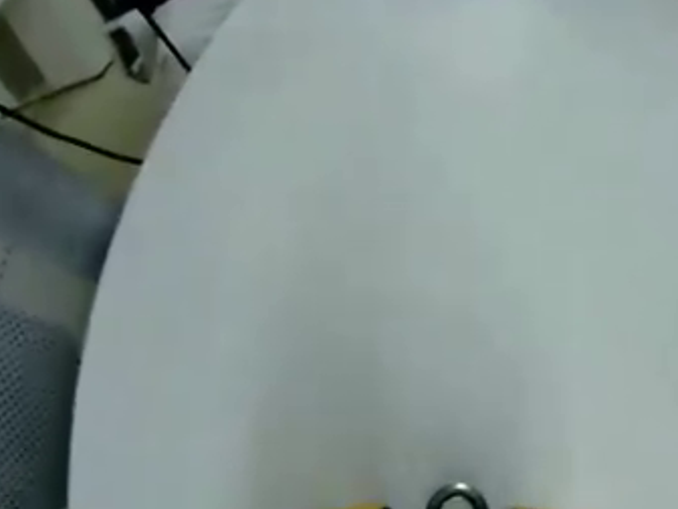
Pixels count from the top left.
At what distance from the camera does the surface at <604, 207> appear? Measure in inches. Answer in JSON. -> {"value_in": 5.6}
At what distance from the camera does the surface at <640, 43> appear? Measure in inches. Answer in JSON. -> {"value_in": 7.4}
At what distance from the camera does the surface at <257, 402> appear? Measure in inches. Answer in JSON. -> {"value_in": 5.3}
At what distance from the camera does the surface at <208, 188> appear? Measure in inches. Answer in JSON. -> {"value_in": 7.2}
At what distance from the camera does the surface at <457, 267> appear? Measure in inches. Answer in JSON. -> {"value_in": 5.6}
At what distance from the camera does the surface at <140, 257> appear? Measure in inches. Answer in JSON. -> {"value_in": 6.9}
